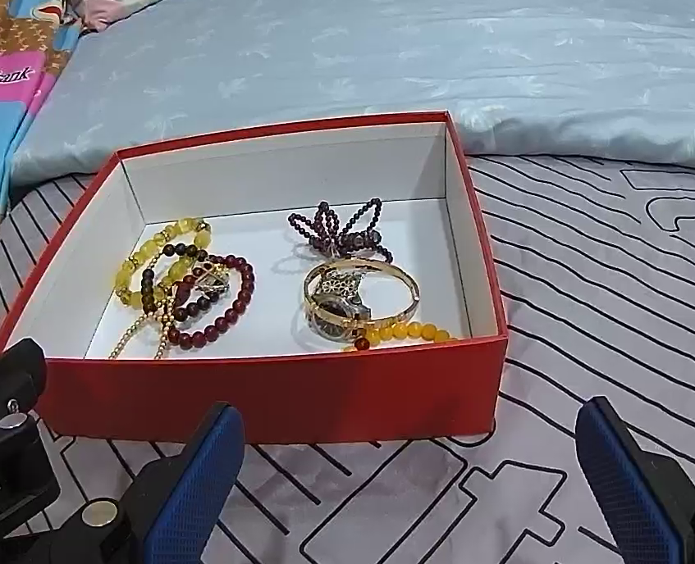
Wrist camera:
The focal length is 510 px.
**Question:** Can you estimate how far the box located at [275, 391] is from point [530, 192] in centimetres? A rough figure will do.
**Answer:** 23

**Question:** Can you estimate how far point [660, 488] is from point [300, 326] in centimetres? A rough figure will do.
**Answer:** 22

**Question:** Can you estimate how far point [133, 543] is from point [486, 412] in centimetres? A rough figure will do.
**Answer:** 16

**Question:** Can you estimate how far point [659, 214] is from point [237, 29] in centimetres? A rough figure will do.
**Answer:** 53

**Question:** Please report the distance between the lens and the box located at [275, 391]. I need it in centimetres. A rough figure will do.
**Answer:** 19

